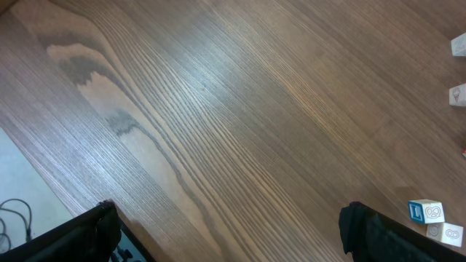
**Test item: indicate whether the pale cube at (426, 209) is located left or right of the gripper. Format: JSON**
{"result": "right"}

**Please estimate how far the pale cube at (426, 209) lies ahead of the gripper tips along its pointing axis. Measure in centimetres. Format: JSON**
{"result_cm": 19.9}

